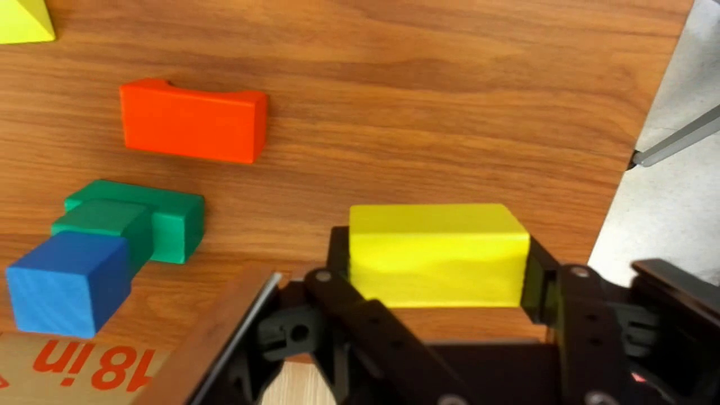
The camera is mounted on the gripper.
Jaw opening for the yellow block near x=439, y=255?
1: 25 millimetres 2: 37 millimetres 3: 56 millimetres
2: 37 millimetres

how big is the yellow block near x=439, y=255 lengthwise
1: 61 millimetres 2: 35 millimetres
1: 61 millimetres

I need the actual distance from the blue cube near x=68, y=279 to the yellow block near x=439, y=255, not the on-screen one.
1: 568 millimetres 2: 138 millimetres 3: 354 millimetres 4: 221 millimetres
2: 138 millimetres

